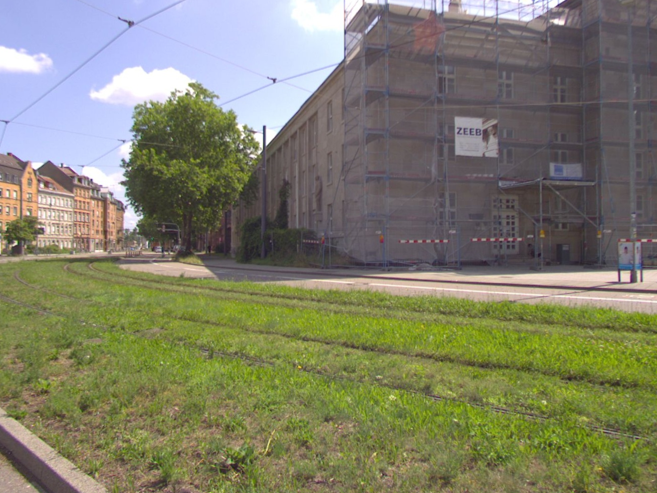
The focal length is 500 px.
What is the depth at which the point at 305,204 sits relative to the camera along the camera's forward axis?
41.9 meters

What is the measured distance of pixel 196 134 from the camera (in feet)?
157

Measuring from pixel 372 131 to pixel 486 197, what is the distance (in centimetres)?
693

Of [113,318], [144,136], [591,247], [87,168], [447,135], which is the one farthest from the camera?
[144,136]

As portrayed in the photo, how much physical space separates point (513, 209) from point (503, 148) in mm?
3735

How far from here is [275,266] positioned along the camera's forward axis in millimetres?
29279

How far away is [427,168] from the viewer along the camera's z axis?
24479mm

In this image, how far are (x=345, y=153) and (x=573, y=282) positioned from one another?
13.3 m

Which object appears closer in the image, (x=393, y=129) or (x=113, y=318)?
(x=113, y=318)

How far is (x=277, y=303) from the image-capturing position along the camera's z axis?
473 inches

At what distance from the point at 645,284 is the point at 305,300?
10608 mm

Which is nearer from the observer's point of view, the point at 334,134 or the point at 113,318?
the point at 113,318

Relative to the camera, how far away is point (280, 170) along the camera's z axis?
5274 centimetres

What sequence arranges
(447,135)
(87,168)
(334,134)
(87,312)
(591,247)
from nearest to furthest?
(87,312) < (447,135) < (87,168) < (591,247) < (334,134)

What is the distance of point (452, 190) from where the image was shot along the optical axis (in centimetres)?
2671

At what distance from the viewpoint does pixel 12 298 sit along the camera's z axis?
44.9ft

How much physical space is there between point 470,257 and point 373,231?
17.3 ft

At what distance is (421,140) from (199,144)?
28022 mm

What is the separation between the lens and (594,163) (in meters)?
28.2

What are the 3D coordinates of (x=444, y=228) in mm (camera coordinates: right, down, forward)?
(5624, -847, 24656)

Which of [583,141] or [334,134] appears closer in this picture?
[583,141]

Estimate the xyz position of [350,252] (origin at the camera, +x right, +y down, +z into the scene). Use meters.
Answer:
(1.10, 0.29, 25.18)

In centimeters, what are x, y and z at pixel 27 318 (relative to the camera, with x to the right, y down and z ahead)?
(-605, 140, 986)
